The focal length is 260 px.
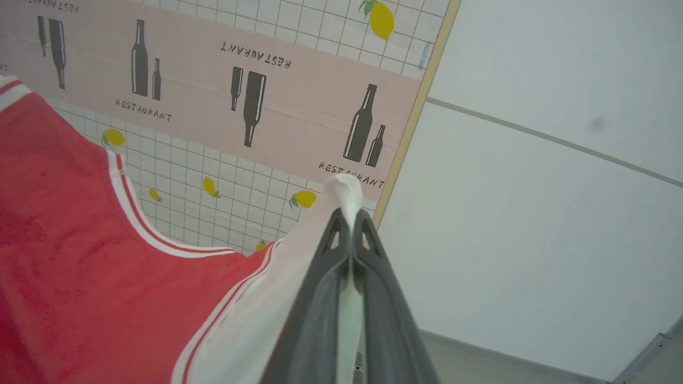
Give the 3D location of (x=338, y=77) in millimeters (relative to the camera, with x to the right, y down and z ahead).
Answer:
(-8, -259, 601)

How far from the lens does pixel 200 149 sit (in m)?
0.710

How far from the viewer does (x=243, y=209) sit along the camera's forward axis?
2.472 feet

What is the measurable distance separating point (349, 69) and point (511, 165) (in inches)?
21.91

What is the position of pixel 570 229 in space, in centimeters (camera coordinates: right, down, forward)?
(72.4, 12.2, 80.9)

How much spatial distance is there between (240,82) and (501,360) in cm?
135.6

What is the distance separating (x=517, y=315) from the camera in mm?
945

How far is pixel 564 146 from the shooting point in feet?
2.402

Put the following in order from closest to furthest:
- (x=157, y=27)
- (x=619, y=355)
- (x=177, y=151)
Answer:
(x=157, y=27) < (x=177, y=151) < (x=619, y=355)

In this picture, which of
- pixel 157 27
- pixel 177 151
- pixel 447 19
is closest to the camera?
pixel 447 19

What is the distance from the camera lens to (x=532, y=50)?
0.663 m

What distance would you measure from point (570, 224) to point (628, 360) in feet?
2.298

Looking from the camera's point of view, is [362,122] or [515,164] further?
[515,164]

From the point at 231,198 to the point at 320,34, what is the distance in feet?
1.594

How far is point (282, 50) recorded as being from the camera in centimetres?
59.8

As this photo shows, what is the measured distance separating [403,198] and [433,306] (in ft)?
1.493

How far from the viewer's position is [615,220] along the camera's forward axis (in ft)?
2.553

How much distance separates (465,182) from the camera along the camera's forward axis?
811mm

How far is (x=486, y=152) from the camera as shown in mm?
771

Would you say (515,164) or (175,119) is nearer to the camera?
(175,119)

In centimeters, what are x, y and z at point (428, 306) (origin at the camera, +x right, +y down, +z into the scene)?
(33.0, 43.8, 98.9)

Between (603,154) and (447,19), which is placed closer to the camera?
(447,19)

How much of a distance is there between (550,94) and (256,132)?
0.791 metres
